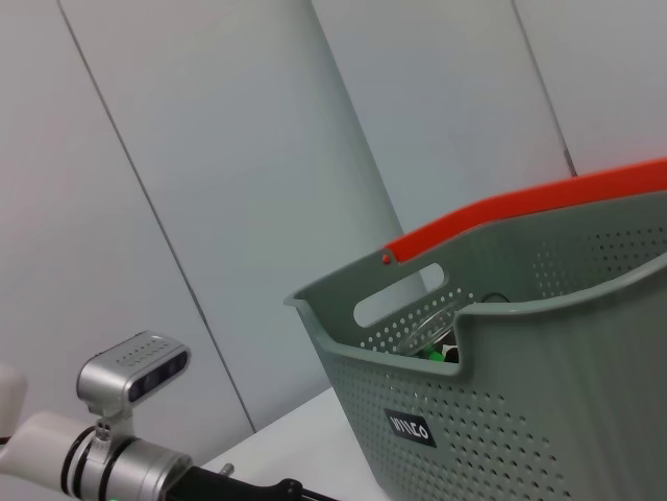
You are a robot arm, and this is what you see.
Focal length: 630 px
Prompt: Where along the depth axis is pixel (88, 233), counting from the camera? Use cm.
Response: Approx. 80.5cm

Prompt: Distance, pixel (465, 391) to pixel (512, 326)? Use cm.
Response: Approx. 7.4cm

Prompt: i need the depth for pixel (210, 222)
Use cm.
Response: Approx. 87.3cm

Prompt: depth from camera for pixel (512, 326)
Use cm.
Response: Approx. 28.5cm

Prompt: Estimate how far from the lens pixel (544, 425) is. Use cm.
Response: Approx. 30.4cm

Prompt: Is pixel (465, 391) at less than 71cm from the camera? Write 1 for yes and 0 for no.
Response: 1

